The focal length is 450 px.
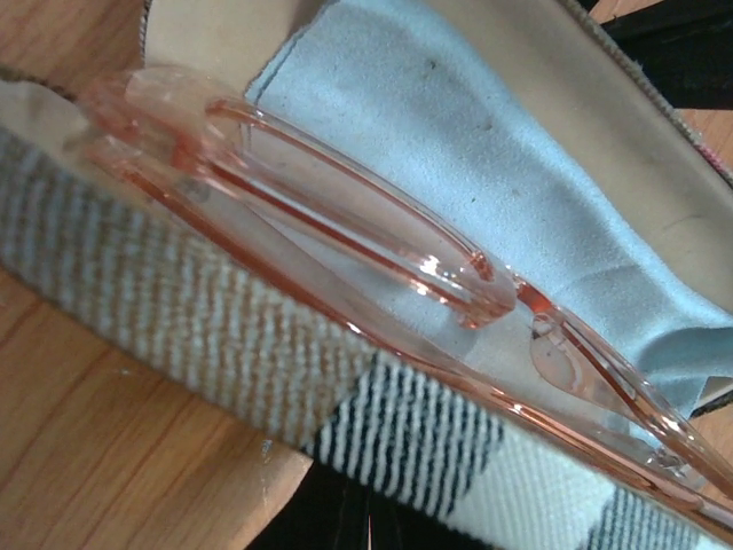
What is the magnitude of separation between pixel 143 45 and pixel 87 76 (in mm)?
12

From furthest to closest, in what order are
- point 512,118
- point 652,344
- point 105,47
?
point 652,344
point 512,118
point 105,47

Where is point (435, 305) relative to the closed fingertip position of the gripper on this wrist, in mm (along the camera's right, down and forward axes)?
(16, -28, 14)

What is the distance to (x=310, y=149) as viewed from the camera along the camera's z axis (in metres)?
0.099

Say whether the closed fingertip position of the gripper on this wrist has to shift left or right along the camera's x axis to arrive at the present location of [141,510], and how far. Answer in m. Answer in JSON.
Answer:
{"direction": "left", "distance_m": 0.049}

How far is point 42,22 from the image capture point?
0.082m

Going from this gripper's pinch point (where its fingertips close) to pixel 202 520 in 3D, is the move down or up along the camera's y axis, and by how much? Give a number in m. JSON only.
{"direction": "down", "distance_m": 0.020}

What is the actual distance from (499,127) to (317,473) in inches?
3.36

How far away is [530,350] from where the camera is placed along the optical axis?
12.1 cm

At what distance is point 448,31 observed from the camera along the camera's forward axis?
0.316ft

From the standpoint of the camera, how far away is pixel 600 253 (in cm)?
12.2

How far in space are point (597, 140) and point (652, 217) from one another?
29mm

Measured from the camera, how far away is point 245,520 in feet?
0.338

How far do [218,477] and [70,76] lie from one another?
0.087 metres

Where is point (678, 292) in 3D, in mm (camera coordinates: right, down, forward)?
(90, 5, 126)

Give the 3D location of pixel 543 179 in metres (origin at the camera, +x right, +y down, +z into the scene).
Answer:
(0.045, -0.024, 0.111)

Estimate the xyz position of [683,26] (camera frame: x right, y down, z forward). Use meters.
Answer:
(0.062, -0.048, 0.086)

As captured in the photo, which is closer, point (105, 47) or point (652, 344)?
point (105, 47)

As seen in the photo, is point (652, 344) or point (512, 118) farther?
point (652, 344)

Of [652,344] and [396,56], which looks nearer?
[396,56]

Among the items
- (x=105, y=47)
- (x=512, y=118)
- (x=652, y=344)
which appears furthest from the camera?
(x=652, y=344)

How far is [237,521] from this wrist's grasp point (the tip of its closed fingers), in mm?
38

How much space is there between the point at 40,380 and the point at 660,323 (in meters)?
0.158

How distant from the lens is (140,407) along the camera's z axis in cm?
9.3

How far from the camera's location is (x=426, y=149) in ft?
0.353

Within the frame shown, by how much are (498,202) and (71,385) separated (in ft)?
0.343

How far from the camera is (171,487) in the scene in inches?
3.81
